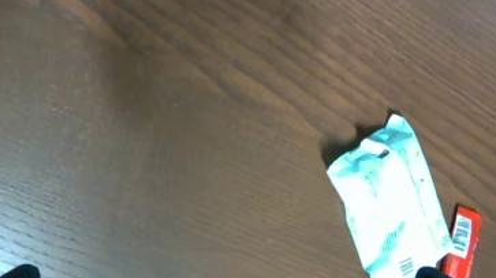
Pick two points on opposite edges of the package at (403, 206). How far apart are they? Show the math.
True size ≈ 7.3 cm
Opposite edges: (349, 227), (436, 194)
Size in the image = √((436 − 349)² + (227 − 194)²) = 93 px
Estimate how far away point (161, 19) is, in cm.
29.8
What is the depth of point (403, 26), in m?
0.358
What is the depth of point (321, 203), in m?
0.336
